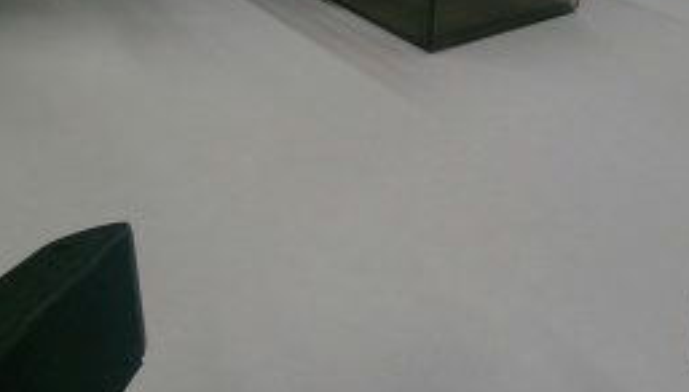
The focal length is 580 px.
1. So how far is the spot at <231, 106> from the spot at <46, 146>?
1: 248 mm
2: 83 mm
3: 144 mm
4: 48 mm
2
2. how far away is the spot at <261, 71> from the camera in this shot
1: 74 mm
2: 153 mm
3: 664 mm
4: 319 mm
4
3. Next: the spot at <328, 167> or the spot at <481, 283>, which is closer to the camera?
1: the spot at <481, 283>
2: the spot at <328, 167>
1
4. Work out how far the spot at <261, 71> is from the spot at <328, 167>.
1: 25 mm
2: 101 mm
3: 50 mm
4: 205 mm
2
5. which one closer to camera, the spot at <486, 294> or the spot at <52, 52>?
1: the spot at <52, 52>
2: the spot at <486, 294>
2
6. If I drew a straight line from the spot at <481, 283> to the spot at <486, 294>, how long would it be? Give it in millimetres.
5 mm
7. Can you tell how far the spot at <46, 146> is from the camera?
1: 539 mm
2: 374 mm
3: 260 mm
3
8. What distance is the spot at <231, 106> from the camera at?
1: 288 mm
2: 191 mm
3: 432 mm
1
